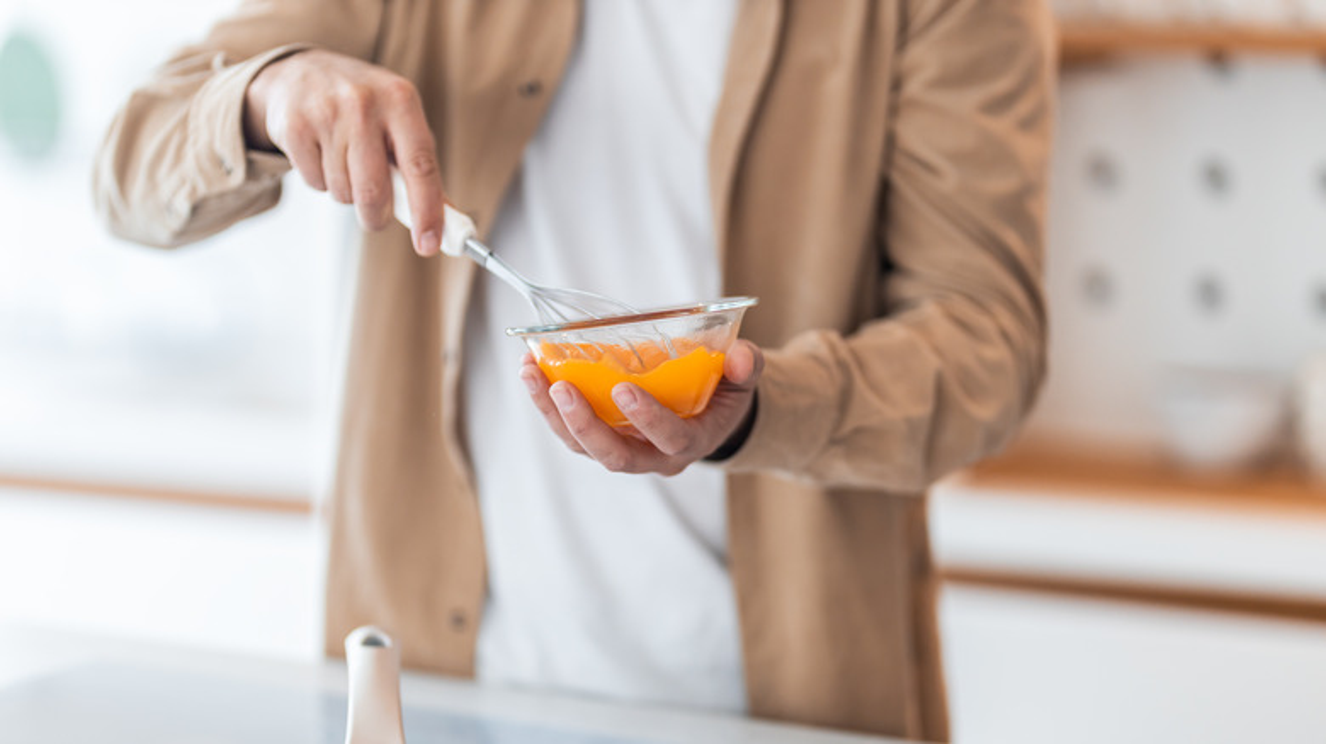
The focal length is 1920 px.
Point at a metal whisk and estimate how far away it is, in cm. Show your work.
Position in the image: (532, 293)
Edge pixels: (396, 201), (672, 357)
Size in pixels = √((672 - 396)² + (357 - 201)²) = 317 px
Physical size ≈ 16.8 cm
Distance from the camera = focal length · physical size / size in pixels = 1920 · 16.8 / 317 = 101.8 cm
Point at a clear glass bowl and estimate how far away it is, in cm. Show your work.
Position in the image: (641, 354)
Edge pixels: (539, 362), (731, 345)
Size in pixels = √((731 - 539)² + (362 - 345)²) = 193 px
Physical size ≈ 9.1 cm
Distance from the camera = focal length · physical size / size in pixels = 1920 · 9.1 / 193 = 90.5 cm
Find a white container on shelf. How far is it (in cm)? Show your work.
Position in the image: (1221, 418)
Edge pixels: (1156, 408), (1286, 427)
Size in pixels = √((1286 - 1156)² + (427 - 408)²) = 131 px
Physical size ≈ 14.4 cm
Distance from the camera = focal length · physical size / size in pixels = 1920 · 14.4 / 131 = 211.1 cm
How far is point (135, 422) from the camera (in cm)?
255.4
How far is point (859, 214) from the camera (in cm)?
123.4
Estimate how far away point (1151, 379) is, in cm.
230.1
